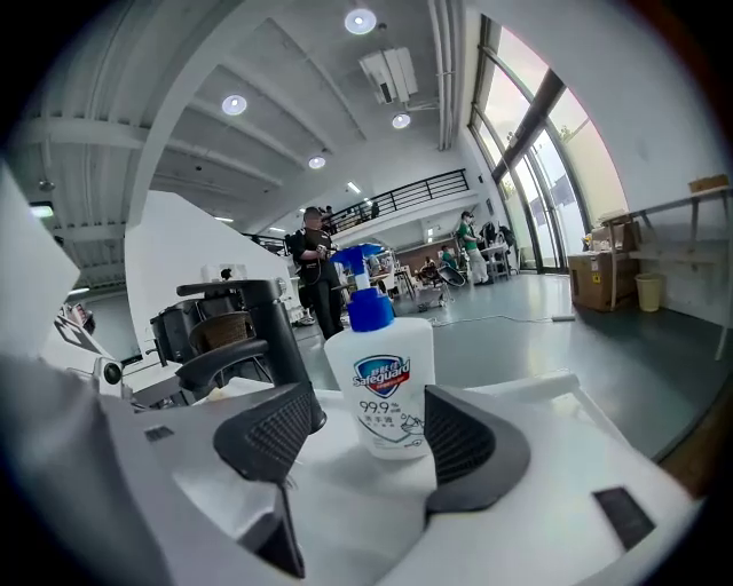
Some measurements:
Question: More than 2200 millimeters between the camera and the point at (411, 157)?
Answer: Yes.

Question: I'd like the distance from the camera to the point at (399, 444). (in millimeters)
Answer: 106 millimeters.

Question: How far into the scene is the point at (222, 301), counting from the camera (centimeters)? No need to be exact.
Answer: 186 centimeters.

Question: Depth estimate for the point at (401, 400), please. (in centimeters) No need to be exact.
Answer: 10 centimeters.

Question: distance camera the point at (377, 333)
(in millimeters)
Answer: 104 millimeters.

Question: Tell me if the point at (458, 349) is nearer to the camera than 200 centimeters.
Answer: Yes.

